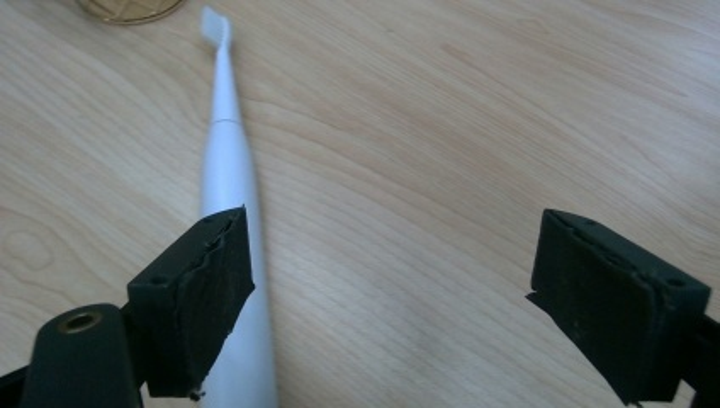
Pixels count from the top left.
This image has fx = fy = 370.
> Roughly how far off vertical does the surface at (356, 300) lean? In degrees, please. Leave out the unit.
90
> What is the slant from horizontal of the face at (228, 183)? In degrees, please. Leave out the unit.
5
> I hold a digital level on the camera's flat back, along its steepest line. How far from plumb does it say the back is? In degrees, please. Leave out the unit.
64
